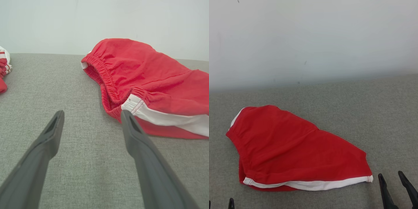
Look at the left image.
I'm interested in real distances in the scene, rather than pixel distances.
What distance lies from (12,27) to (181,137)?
0.650m

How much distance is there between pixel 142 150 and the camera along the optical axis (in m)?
0.076

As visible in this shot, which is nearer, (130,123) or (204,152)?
(130,123)

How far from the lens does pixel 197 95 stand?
272 millimetres

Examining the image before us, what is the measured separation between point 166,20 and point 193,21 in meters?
0.113

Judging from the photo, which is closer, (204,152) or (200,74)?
(204,152)

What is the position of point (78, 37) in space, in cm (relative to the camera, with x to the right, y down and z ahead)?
(-10.3, -26.7, 56.8)

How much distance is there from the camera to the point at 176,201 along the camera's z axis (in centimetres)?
5.3

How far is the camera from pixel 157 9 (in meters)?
0.553

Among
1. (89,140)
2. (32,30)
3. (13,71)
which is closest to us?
(89,140)

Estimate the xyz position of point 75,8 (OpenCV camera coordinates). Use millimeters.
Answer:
(-105, -348, 515)

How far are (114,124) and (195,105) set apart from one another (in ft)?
0.346

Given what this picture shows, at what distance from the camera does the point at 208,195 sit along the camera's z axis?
6.31 inches

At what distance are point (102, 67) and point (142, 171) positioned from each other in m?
0.212

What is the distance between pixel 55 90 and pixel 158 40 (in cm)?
53.1

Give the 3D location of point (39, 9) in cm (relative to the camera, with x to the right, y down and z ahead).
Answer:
(-23.4, -34.4, 49.9)

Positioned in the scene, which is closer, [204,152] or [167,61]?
[204,152]

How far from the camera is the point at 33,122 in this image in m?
0.200

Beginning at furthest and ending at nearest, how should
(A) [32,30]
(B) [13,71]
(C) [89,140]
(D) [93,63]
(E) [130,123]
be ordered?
(A) [32,30] > (B) [13,71] > (D) [93,63] > (C) [89,140] > (E) [130,123]

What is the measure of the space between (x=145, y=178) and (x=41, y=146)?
0.182 ft

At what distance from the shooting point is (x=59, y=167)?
16.1cm

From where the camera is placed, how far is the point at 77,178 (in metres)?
0.156

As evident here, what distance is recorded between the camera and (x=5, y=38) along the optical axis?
1.740ft
